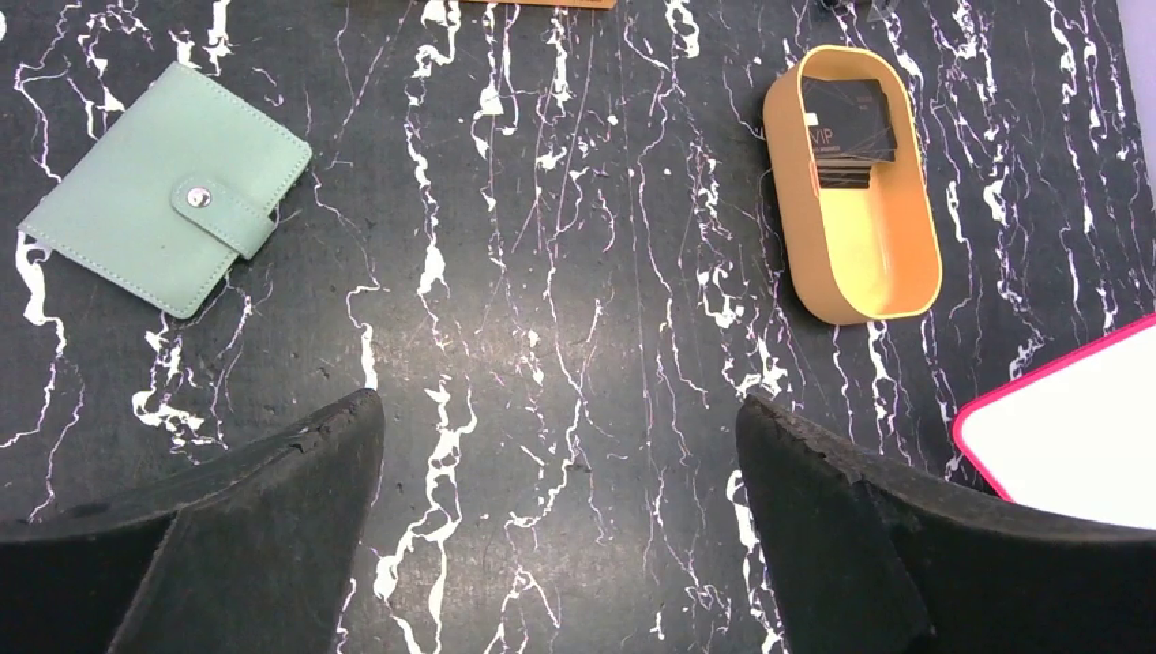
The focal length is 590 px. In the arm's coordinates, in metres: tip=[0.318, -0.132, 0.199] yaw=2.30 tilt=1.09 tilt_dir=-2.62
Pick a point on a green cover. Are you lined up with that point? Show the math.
Green cover: pixel (190, 139)
Where the gripper would land, going straight down: (439, 420)
Offset right in the image ≈ -0.125 m
Offset up in the image ≈ 0.129 m
Image right, in the arm's axes = (cos(yaw), sin(yaw)) = (cos(2.30), sin(2.30)) = (-0.666, 0.746)
Image up, in the arm's axes = (-sin(yaw), cos(yaw)) = (-0.746, -0.666)
Move = offset right * image right + offset up * image up = -0.125 * (-0.666, 0.746) + 0.129 * (-0.746, -0.666) = (-0.013, -0.179) m
Goal = tip + move = (0.318, -0.132) + (-0.013, -0.179) = (0.305, -0.311) m
Distance to move = sqrt((-0.013)^2 + (-0.179)^2) = 0.179 m
Lined up (within 0.02 m)? 0.179 >= 0.02, so no
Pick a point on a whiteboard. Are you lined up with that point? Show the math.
Whiteboard: pixel (1057, 432)
Where the gripper would land, going straight down: (439, 420)
Offset right in the image ≈ 0.405 m
Offset up in the image ≈ -0.006 m
Image right, in the arm's axes = (cos(yaw), sin(yaw)) = (cos(2.30), sin(2.30)) = (-0.666, 0.746)
Image up, in the arm's axes = (-sin(yaw), cos(yaw)) = (-0.746, -0.666)
Move = offset right * image right + offset up * image up = 0.405 * (-0.666, 0.746) + (-0.006) * (-0.746, -0.666) = (-0.265, 0.306) m
Goal = tip + move = (0.318, -0.132) + (-0.265, 0.306) = (0.053, 0.174) m
Distance to move = sqrt((-0.265)^2 + 0.306^2) = 0.405 m
Lined up (within 0.02 m)? 0.405 >= 0.02, so no
